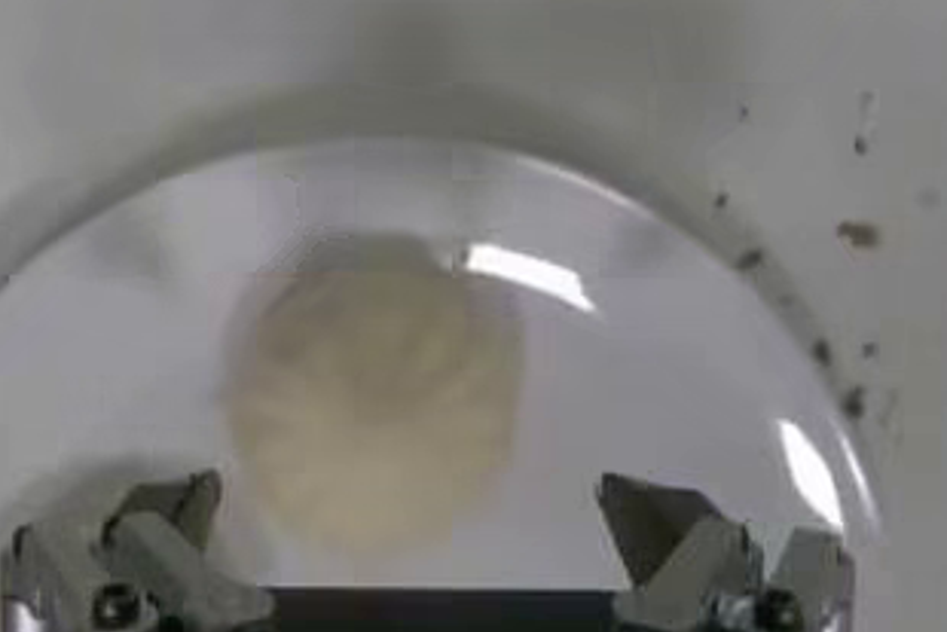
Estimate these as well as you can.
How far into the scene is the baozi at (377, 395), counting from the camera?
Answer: 28.7 cm
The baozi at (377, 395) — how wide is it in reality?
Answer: 8.4 cm
